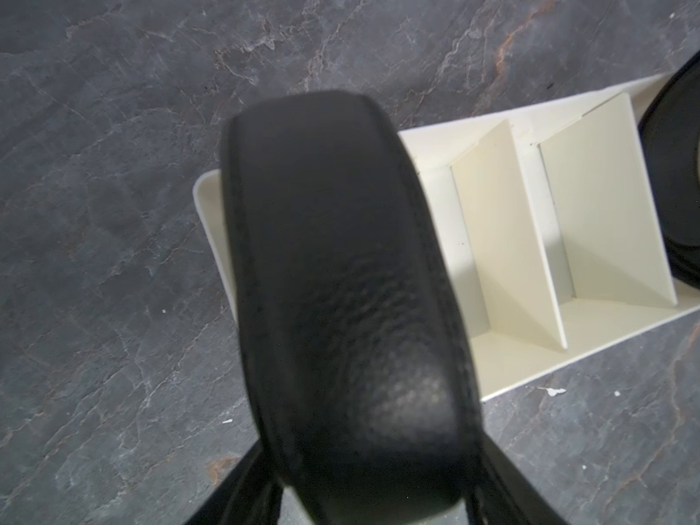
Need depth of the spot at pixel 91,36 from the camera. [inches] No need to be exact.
Roughly 7 in.
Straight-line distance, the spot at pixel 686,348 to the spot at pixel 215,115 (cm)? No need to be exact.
Roughly 39 cm.
